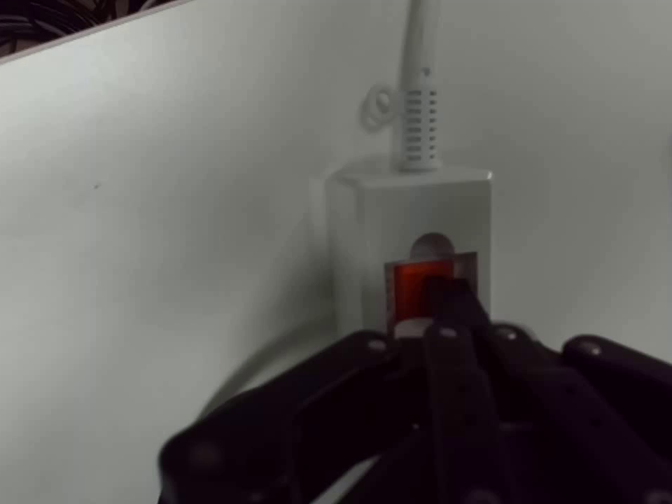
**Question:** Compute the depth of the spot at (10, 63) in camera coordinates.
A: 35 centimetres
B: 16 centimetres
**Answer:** B: 16 centimetres

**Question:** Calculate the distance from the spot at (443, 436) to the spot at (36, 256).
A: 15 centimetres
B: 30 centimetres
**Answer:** A: 15 centimetres

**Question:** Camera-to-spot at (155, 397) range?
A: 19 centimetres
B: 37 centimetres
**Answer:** A: 19 centimetres

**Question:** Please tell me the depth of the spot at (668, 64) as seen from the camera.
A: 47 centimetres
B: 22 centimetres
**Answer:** B: 22 centimetres

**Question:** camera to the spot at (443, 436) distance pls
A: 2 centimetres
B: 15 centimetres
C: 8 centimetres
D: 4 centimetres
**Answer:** C: 8 centimetres

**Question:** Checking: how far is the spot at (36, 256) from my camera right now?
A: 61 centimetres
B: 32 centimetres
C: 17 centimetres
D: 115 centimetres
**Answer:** C: 17 centimetres

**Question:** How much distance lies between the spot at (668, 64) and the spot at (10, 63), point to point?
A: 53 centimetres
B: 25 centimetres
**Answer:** B: 25 centimetres

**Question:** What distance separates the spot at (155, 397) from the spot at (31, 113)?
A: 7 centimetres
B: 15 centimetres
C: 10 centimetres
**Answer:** C: 10 centimetres

